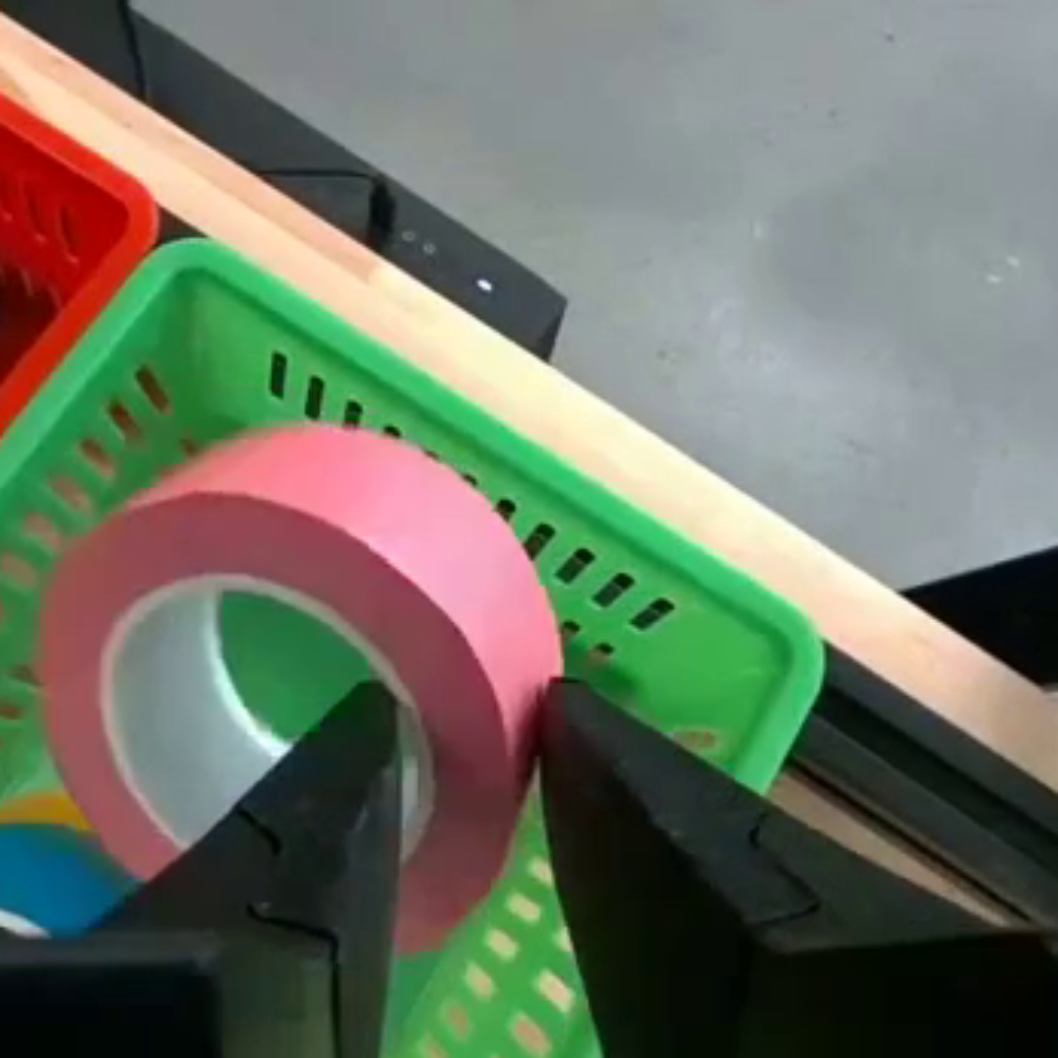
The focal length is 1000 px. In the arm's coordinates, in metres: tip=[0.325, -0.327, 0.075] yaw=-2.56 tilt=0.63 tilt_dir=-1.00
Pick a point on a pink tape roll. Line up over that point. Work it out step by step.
Pink tape roll: pixel (318, 519)
Going straight down, the gripper lands at: (482, 718)
Error right in the picture ≈ -0.017 m
Error up in the picture ≈ 0.017 m
Picture right, in the arm's axes = (cos(yaw), sin(yaw)) = (cos(-2.56), sin(-2.56)) = (-0.836, -0.549)
Picture up, in the arm's axes = (-sin(yaw), cos(yaw)) = (0.549, -0.836)
Move = error right × picture right + error up × picture up = -0.017 × (-0.836, -0.549) + 0.017 × (0.549, -0.836) = (0.024, -0.005) m
Target = tip + move = (0.325, -0.327) + (0.024, -0.005) = (0.349, -0.332) m
Distance to move = √(0.024² + (-0.005)²) = 0.025 m
Already lined up (within 0.02 m)? 0.025 ≥ 0.02, so no
